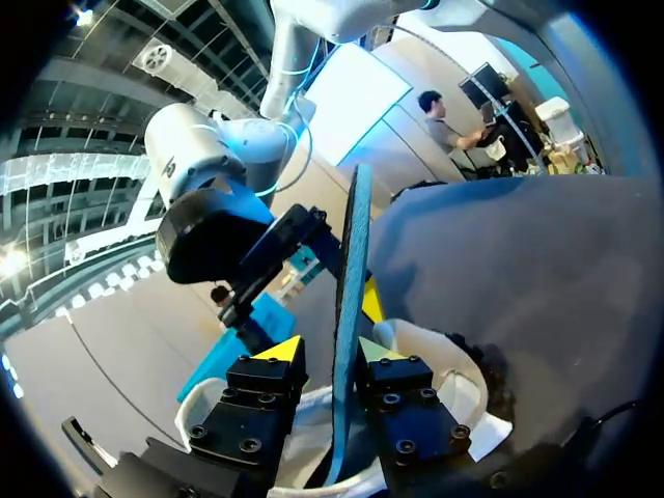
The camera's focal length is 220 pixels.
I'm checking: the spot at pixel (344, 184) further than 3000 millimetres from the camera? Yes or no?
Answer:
no
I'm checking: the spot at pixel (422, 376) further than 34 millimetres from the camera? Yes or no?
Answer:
yes
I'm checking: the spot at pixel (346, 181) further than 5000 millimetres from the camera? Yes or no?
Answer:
no
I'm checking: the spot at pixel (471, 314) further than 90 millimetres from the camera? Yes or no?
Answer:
yes
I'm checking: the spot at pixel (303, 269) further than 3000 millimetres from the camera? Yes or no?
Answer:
no
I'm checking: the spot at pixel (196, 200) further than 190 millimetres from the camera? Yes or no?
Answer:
no
